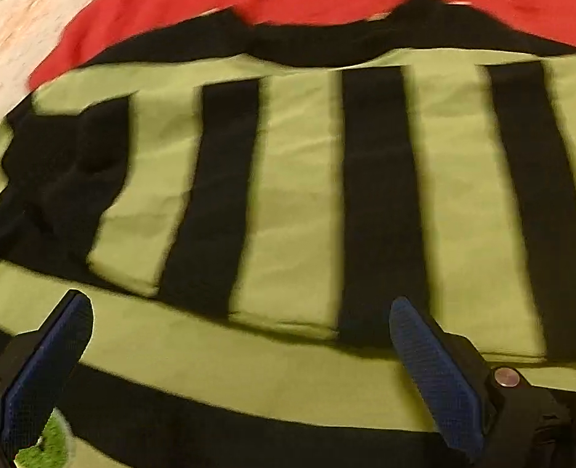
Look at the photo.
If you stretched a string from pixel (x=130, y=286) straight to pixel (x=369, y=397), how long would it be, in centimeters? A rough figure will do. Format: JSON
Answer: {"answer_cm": 13}
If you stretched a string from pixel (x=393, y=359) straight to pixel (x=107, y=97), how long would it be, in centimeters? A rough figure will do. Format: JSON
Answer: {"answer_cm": 25}
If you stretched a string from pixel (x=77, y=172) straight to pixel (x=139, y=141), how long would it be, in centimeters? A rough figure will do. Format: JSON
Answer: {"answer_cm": 4}
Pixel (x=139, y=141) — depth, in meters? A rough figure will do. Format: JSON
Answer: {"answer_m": 0.22}
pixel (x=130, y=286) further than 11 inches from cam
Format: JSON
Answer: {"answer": false}
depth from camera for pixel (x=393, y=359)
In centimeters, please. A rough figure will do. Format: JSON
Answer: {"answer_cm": 14}
